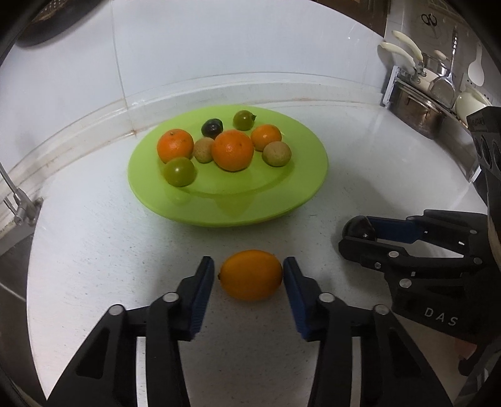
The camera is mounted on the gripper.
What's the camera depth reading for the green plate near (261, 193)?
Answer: The green plate near (261, 193) appears at a camera distance of 16.2 cm.
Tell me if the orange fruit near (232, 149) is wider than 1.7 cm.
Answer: yes
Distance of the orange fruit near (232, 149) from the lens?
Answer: From the viewpoint of this photo, the orange fruit near (232, 149) is 16.5 cm away.
